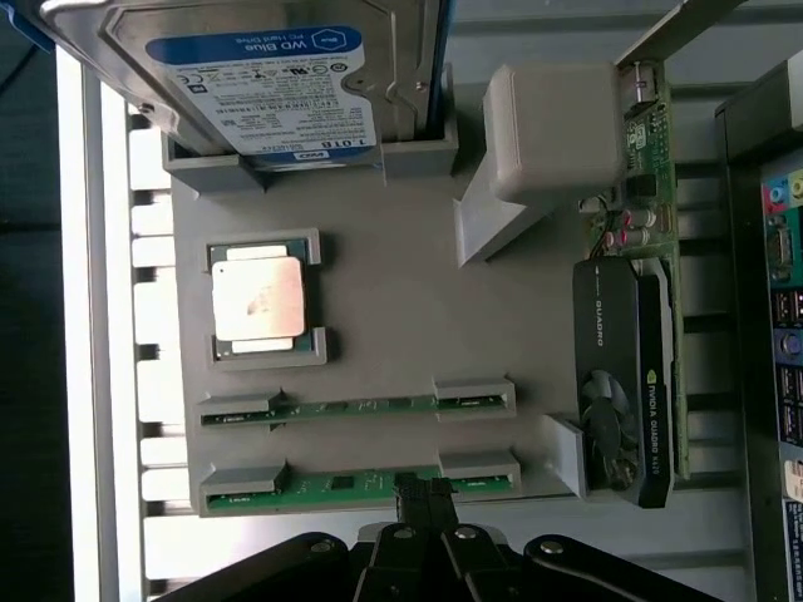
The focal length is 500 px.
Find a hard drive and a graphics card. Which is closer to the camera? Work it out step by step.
Hard drive: at (291, 84), depth ≈ 15.6 cm
Graphics card: at (622, 310), depth ≈ 17.8 cm
Depths: 15.6 < 17.8
Closer to the camera: hard drive
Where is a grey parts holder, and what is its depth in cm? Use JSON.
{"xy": [556, 143], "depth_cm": 10.7}
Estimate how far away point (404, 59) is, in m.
0.147
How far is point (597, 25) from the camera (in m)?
0.257
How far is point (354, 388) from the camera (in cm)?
24.2
